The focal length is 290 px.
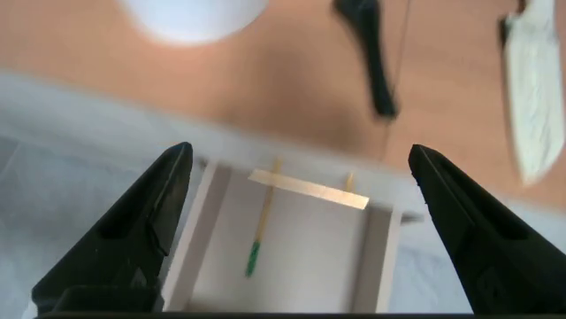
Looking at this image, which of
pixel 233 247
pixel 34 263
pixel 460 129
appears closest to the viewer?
pixel 460 129

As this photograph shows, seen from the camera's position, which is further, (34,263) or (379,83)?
(34,263)

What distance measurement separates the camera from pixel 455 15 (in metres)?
0.287

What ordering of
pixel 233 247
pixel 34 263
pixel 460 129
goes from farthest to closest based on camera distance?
pixel 34 263 → pixel 233 247 → pixel 460 129

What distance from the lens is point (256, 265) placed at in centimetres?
62.3

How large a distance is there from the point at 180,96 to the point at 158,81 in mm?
26

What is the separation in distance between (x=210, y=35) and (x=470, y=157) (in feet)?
0.837

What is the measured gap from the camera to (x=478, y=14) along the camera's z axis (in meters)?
0.287

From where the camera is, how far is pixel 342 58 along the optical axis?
0.269 m

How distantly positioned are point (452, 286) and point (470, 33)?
84.6cm

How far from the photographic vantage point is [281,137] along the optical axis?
0.240m

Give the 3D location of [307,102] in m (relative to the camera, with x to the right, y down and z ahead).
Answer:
(0.022, -0.049, 0.252)

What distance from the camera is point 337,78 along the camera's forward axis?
26.2cm

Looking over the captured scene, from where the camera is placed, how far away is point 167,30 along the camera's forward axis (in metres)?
0.268

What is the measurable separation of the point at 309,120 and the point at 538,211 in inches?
7.93

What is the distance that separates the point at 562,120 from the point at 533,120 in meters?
0.025

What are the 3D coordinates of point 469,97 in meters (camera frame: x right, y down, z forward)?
(0.169, -0.056, 0.258)

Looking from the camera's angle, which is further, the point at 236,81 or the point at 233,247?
the point at 233,247

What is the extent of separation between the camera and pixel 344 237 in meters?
0.624

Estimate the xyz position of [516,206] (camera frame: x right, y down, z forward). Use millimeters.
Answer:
(192, 39, 233)

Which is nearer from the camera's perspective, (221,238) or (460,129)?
(460,129)

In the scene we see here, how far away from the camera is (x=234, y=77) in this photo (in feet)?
0.848

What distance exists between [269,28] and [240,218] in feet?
1.451
